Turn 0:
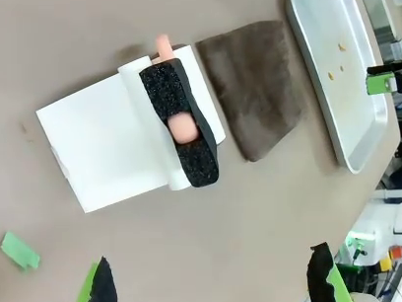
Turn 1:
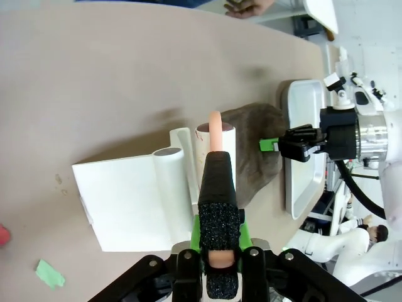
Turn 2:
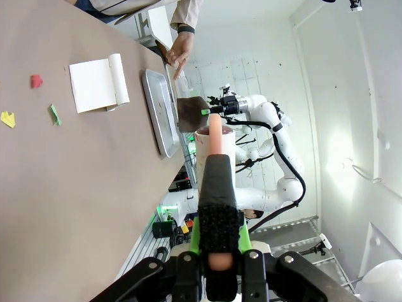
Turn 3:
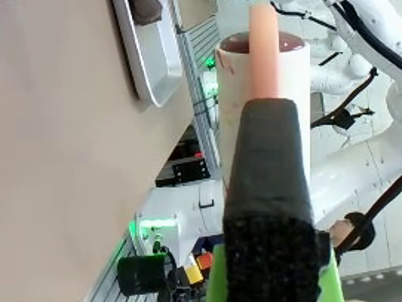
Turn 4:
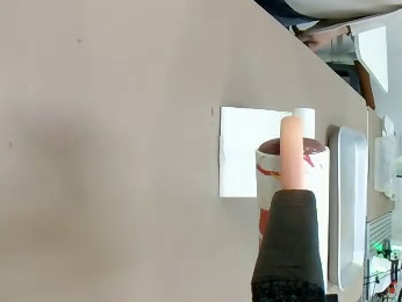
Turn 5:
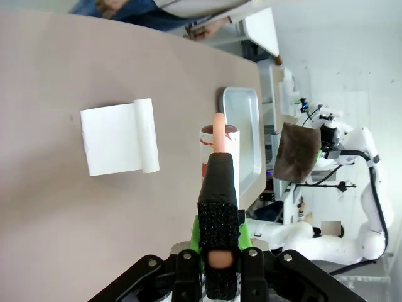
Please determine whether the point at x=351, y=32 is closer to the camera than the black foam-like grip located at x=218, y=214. no
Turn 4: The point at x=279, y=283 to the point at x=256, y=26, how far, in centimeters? 50.8
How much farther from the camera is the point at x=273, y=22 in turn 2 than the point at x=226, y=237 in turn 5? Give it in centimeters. 335.8
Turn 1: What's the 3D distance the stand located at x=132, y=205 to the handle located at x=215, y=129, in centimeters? 10.4
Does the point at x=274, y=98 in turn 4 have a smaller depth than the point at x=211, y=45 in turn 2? yes
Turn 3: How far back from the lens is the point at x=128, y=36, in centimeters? 82.9
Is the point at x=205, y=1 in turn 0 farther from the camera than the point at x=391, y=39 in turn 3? no
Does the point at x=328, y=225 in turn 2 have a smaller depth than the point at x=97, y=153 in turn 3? no
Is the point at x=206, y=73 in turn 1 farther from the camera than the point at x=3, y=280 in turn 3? no
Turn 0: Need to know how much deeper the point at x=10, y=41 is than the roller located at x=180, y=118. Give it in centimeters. 6.2
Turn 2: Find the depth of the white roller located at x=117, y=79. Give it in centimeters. 43.5
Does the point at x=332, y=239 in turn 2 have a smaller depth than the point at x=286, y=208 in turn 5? no
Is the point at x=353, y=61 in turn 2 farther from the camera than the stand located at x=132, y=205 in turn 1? yes
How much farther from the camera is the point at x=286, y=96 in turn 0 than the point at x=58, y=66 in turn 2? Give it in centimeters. 15.5
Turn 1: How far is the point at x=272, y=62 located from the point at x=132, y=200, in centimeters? 40.5
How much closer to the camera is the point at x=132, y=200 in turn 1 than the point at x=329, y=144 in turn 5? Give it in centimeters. 44.1
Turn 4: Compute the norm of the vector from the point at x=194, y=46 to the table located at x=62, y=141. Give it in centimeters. 19.8
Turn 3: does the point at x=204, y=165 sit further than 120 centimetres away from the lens yes
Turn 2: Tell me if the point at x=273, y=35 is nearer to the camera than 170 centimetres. no
